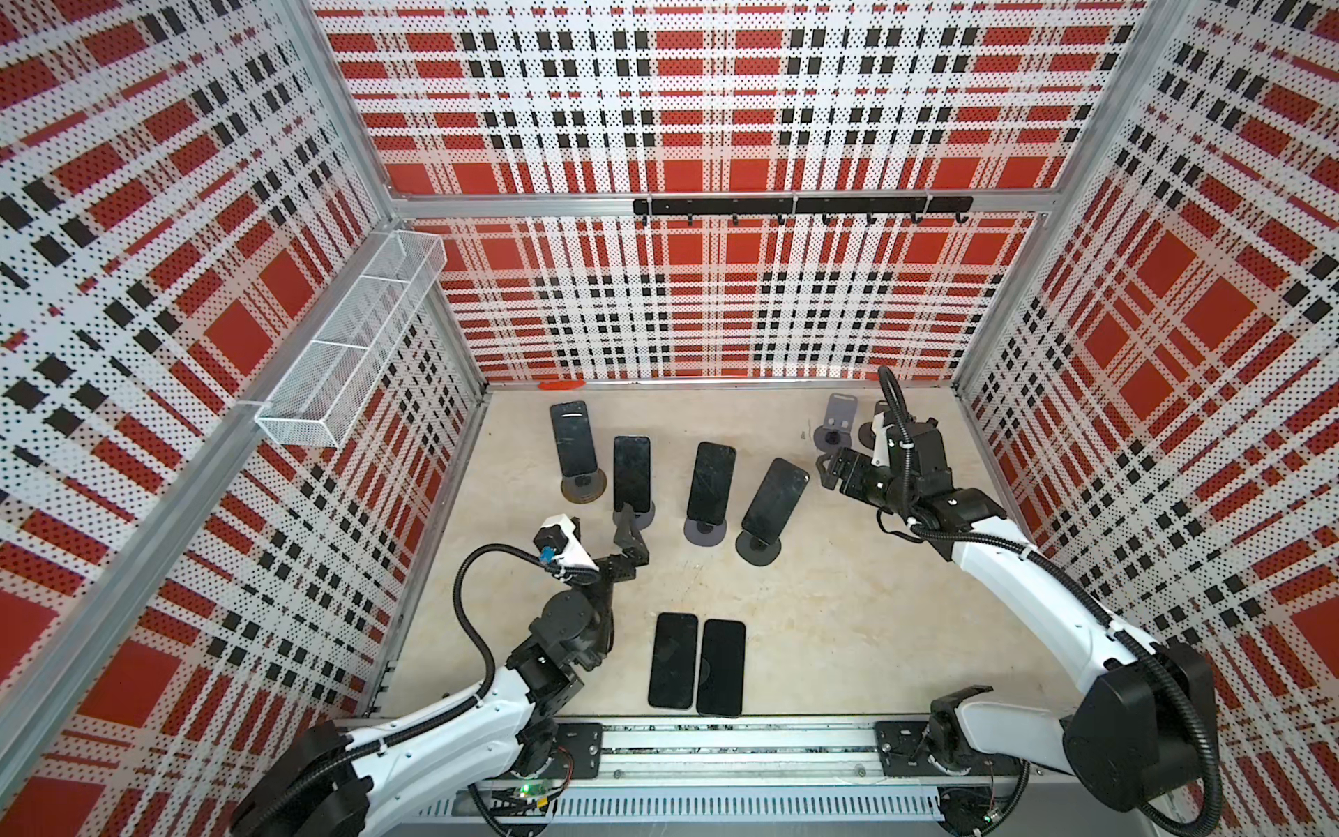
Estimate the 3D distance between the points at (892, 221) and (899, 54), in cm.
27.3
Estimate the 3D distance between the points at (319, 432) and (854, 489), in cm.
70.6
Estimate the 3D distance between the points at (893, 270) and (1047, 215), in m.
0.268
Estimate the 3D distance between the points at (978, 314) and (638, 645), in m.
0.979
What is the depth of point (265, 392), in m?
0.636
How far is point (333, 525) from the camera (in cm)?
79.1
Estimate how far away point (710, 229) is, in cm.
97.6
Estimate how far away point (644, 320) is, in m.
1.156
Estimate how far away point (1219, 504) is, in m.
0.657
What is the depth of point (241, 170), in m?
0.638
